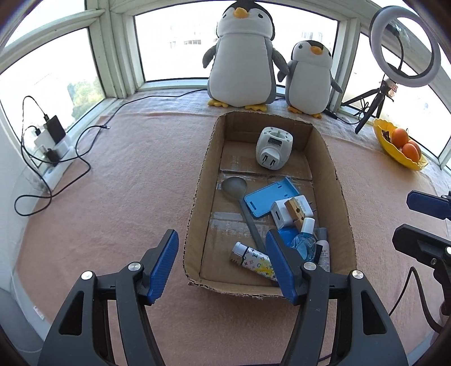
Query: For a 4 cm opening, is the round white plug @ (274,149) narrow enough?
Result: No.
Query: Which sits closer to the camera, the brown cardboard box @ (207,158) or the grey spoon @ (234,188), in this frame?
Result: The brown cardboard box.
